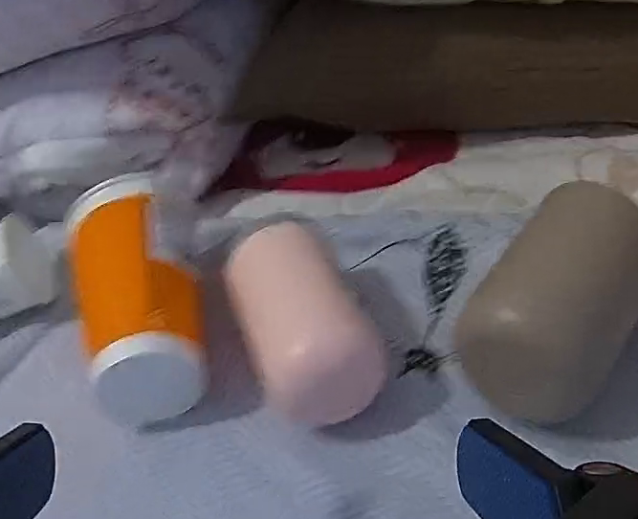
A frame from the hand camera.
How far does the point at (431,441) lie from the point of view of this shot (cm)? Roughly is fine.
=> Approximately 33 cm.
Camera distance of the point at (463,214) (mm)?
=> About 445 mm.
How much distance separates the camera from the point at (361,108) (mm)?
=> Looks like 536 mm.
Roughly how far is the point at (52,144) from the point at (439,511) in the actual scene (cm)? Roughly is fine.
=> About 36 cm apart.
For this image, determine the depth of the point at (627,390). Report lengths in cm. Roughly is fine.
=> Roughly 33 cm from the viewpoint.
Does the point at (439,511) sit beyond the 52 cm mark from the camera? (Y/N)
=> N
